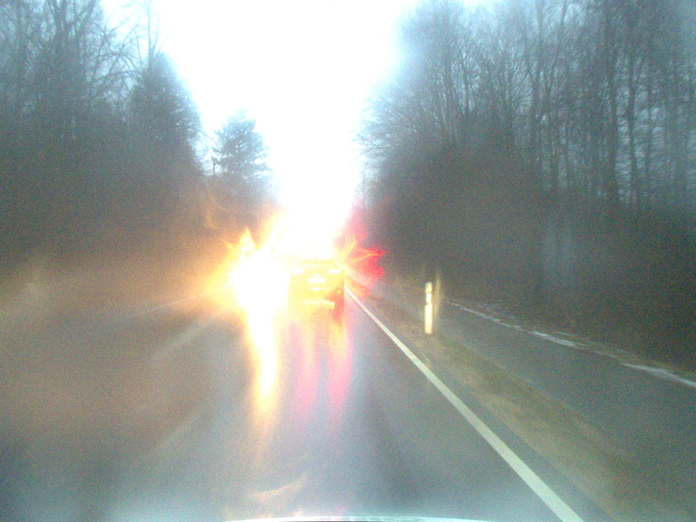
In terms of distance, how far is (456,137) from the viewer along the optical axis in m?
39.9

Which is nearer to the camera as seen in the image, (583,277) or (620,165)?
(620,165)

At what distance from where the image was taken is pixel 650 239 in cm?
1948

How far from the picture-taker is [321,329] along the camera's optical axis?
20.8 metres

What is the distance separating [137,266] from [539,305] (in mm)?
35949

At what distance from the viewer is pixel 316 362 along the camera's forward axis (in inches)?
816

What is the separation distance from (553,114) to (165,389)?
24.5 meters

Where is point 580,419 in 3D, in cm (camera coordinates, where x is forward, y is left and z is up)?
(743, -244, -159)

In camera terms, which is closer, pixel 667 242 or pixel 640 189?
pixel 667 242

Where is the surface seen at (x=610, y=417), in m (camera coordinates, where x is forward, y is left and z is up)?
(7.48, -2.77, -1.57)

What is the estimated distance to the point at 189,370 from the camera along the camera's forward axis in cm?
946

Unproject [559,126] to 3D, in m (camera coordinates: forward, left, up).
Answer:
(28.74, -8.60, 5.23)

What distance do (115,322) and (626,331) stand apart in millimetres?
14410

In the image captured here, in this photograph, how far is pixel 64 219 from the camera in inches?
1474

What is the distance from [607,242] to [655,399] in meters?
18.2

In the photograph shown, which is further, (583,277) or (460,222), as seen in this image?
(460,222)

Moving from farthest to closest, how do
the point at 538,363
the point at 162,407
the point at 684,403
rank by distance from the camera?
1. the point at 538,363
2. the point at 684,403
3. the point at 162,407

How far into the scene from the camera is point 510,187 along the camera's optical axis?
110 ft

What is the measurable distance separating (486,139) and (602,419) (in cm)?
2720

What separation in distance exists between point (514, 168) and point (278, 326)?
15746 millimetres

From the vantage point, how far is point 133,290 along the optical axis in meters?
39.0

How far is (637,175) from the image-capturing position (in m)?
20.5

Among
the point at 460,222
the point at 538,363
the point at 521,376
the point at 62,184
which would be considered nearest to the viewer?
the point at 521,376
